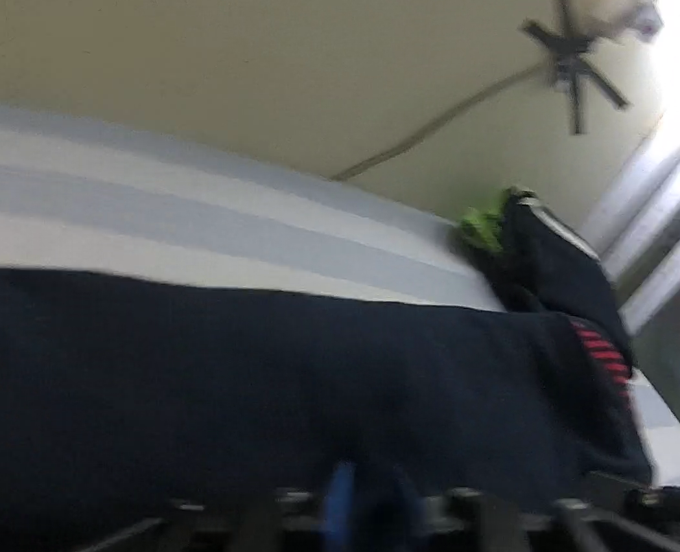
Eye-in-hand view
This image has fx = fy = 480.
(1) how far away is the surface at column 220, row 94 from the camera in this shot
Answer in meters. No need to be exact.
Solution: 0.43 metres from the camera.
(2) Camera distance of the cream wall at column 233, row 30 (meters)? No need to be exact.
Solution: Around 0.39 metres.
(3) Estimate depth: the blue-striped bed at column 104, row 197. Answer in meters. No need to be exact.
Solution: Its depth is about 0.32 metres.
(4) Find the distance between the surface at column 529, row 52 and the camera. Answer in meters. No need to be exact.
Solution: About 0.50 metres from the camera.
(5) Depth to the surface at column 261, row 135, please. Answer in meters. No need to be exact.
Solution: Close to 0.48 metres.
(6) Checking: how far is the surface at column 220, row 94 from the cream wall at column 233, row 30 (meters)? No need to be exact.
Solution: 0.07 metres
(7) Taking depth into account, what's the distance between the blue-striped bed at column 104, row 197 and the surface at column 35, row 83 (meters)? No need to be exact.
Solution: Somewhere around 0.16 metres.
